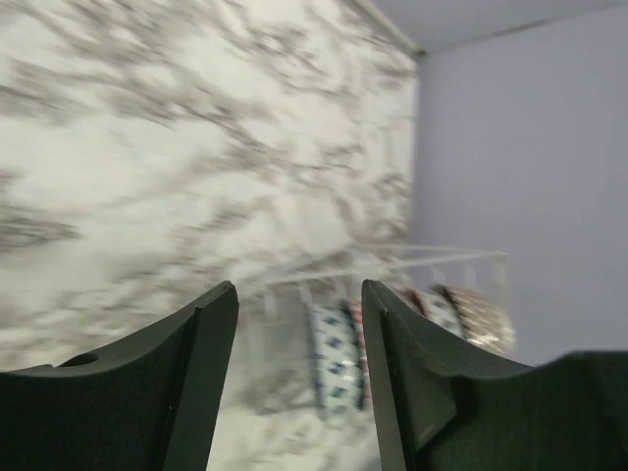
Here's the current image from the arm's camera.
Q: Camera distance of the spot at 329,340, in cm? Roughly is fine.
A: 34 centimeters
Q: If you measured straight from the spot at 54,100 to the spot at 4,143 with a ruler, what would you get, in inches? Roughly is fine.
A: 2 inches
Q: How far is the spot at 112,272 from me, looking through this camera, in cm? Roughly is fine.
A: 31 centimeters
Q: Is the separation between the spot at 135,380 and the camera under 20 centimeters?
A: Yes
